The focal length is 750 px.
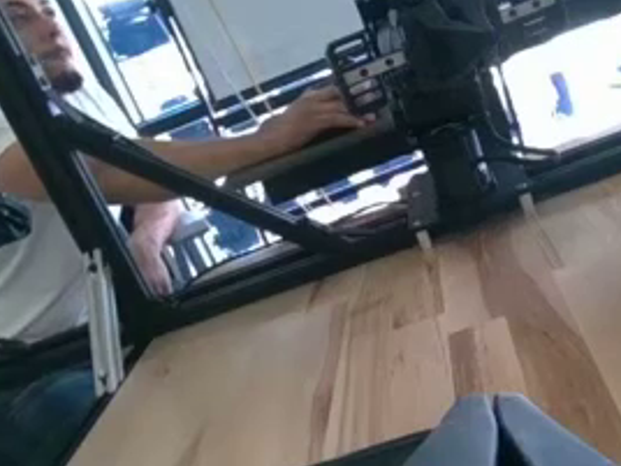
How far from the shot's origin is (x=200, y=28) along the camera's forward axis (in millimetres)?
3491

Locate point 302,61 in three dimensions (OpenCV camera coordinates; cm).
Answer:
(-2.0, -75.6, 345.5)

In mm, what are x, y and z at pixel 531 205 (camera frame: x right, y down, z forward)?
(218, -28, 720)

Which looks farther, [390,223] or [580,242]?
[390,223]

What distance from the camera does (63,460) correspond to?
60.9 cm

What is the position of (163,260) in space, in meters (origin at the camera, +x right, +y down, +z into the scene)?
(-0.155, 0.032, 0.844)

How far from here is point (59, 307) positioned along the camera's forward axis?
938 millimetres

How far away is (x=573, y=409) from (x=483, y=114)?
0.391 meters

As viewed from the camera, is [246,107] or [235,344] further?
[246,107]

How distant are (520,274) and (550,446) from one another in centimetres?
52.2

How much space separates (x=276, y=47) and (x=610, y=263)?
3.048m

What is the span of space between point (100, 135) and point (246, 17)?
281.0 cm

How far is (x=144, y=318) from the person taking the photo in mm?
802

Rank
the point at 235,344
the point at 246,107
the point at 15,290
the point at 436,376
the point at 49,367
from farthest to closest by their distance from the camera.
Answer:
the point at 246,107 > the point at 15,290 > the point at 49,367 > the point at 235,344 > the point at 436,376

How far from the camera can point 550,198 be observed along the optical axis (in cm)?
71.6

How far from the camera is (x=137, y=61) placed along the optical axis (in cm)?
367.2

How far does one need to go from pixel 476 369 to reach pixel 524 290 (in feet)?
0.351

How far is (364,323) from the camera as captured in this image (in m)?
0.619

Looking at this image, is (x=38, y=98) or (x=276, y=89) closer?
(x=38, y=98)

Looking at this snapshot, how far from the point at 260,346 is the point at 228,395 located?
7.5 cm

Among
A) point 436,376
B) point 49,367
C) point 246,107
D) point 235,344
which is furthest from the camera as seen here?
point 246,107

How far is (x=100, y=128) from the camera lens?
29.89 inches

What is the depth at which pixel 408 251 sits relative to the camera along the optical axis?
737 mm
